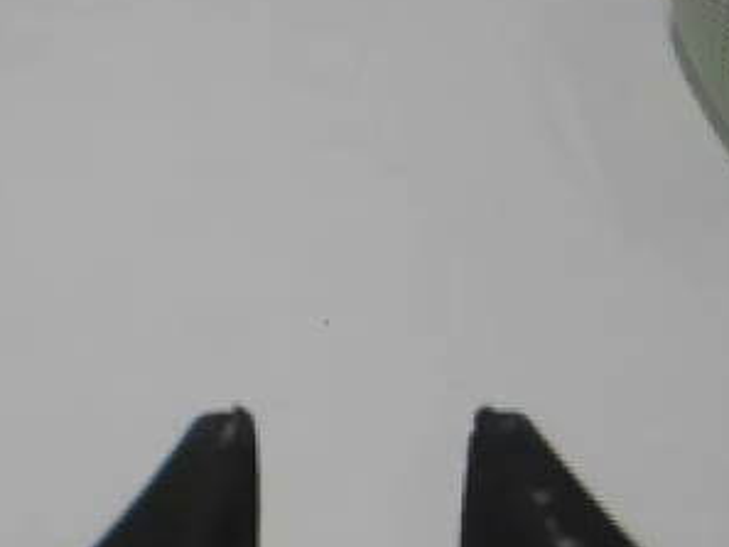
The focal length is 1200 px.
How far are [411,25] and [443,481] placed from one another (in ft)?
0.746

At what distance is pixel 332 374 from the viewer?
39.9 centimetres

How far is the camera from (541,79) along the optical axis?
49.6 centimetres

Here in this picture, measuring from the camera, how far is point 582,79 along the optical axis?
0.495 metres

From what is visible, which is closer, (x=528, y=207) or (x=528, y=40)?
(x=528, y=207)

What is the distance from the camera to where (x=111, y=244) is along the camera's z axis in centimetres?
44.0

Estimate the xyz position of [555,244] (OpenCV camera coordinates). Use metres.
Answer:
(0.069, -0.011, 0.435)

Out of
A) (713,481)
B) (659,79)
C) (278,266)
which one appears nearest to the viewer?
(713,481)

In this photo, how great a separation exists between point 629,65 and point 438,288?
14.7 cm

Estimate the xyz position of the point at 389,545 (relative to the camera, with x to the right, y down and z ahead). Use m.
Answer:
(0.007, 0.079, 0.361)

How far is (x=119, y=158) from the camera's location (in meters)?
0.470

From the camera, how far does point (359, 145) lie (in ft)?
1.547

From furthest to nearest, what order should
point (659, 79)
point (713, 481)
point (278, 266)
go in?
point (659, 79)
point (278, 266)
point (713, 481)

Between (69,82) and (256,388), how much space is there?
0.182m

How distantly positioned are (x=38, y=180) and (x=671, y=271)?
0.783ft

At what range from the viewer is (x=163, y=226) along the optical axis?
1.461 ft

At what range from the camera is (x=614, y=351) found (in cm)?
40.4

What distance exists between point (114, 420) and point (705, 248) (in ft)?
0.699

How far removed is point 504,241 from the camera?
43.7 cm

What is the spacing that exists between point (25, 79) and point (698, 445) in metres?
0.306

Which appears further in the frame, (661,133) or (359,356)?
(661,133)

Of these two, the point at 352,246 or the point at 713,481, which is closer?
the point at 713,481

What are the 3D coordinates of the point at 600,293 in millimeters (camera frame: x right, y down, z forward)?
(81, 6, 420)
